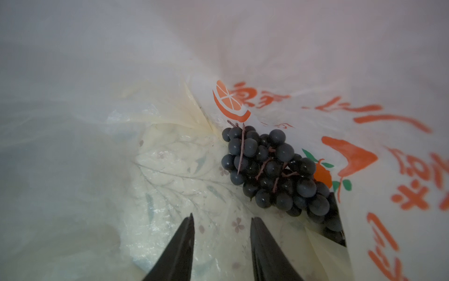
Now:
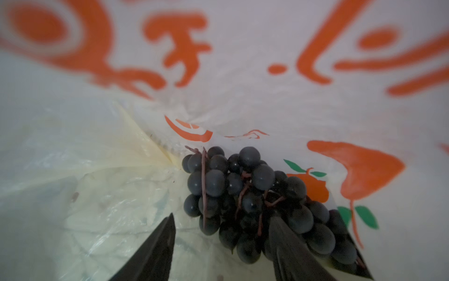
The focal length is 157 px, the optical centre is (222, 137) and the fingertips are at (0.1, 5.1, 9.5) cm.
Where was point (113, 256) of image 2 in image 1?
[166, 188]
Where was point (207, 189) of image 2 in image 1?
[244, 150]
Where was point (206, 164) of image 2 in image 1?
[244, 134]
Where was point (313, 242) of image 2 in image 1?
[312, 206]
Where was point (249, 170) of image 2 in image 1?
[275, 146]
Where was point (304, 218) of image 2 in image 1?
[309, 187]
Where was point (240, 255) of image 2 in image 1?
[258, 202]
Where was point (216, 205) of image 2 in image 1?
[246, 164]
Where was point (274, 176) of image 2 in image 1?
[293, 155]
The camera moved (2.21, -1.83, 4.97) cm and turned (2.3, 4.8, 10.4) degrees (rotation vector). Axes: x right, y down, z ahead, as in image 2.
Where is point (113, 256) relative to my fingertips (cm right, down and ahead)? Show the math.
In image 1: (166, 188)
Lens distortion: small
With the camera's turn undone = (166, 188) rotated by (-2.3, -4.8, -10.4) degrees = (161, 208)
Disparity in x = 161 - 113 = 48 px
Pixels from centre = 161 - 222 = -61 px
Depth = (focal length * move right - pixels from centre * move ahead) / disparity = (157 * 2.21 - (-61) * 4.97) / 48 = (346.97 - (-303.17)) / 48 = 650.14 / 48 = 13.5 cm
Right of the camera: about -9.4 cm
Down from the camera: about 9.5 cm
Offset = (right, down, depth) - fingertips = (-9.4, 9.5, 13.5) - (0.1, 5.1, 9.5) = (-9.5, 4.4, 4.0) cm
Between the fingers? no
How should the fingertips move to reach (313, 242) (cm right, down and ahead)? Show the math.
In image 1: (312, 206)
Lens distortion: small
With the camera's turn undone = (312, 206) rotated by (-2.3, -4.8, -10.4) degrees = (308, 194)
Disparity in y = 194 - 242 = -48 px
Pixels from centre = 194 - 137 = 57 px
Depth = (focal length * move down - pixels from centre * move ahead) / disparity = (157 * (-1.83) - 57 * 4.97) / (-48) = (-287.31 - 283.29) / (-48) = -570.6 / (-48) = 11.9 cm
Right of the camera: about 6.9 cm
Down from the camera: about 7.4 cm
Offset = (right, down, depth) - fingertips = (6.9, 7.4, 11.9) - (0.1, 5.1, 9.5) = (6.8, 2.3, 2.4) cm
Between the fingers? no
